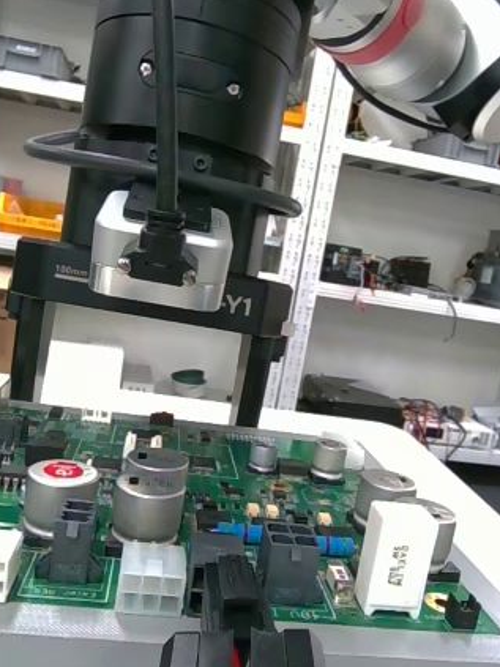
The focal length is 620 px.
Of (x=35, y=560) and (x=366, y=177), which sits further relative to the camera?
(x=366, y=177)

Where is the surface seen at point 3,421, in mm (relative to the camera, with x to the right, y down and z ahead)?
(-89, 32, 223)

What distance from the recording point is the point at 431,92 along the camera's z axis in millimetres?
436

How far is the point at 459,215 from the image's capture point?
3004 millimetres

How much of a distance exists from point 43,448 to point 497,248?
9.943ft

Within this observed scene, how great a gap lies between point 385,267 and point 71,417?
2.77 m

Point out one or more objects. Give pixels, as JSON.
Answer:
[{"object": "black plug", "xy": [237, 598]}]

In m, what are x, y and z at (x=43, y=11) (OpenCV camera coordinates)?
(-0.848, -1.321, 2.614)

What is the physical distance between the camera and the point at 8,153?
264.3 centimetres

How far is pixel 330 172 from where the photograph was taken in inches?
92.87

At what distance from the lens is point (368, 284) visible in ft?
8.87

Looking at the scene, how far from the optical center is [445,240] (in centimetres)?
301.7

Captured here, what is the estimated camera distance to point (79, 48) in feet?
8.70

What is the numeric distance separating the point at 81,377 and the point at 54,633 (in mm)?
2484

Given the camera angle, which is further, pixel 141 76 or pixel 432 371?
pixel 432 371

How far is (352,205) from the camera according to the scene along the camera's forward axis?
115.20 inches

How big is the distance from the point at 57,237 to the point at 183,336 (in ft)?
2.23

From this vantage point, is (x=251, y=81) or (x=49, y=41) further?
(x=49, y=41)
